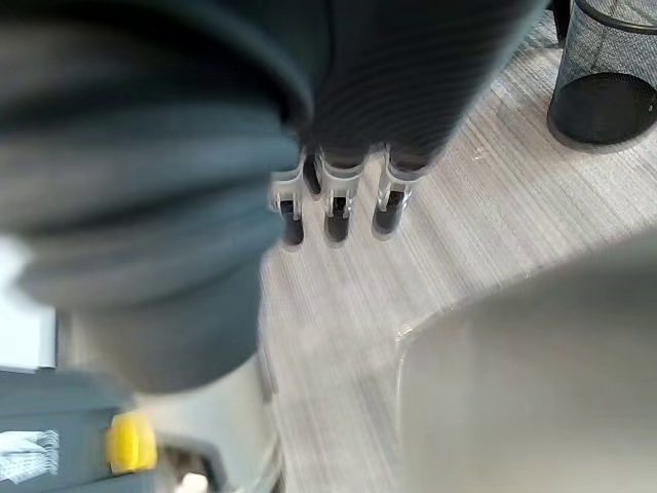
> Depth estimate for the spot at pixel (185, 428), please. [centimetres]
Approximately 9.6 cm.
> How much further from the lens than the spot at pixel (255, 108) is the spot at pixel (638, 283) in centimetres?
The spot at pixel (638, 283) is farther by 10.0 cm.
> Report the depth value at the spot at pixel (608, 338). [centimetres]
15.5 cm from the camera.
